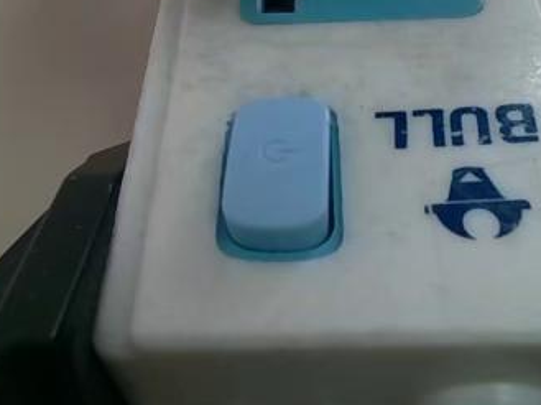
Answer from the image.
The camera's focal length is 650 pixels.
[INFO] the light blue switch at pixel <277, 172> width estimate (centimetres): 1.1
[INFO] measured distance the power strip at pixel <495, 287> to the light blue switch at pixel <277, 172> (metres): 0.024
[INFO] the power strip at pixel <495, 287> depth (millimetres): 61
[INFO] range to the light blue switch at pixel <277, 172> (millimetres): 67
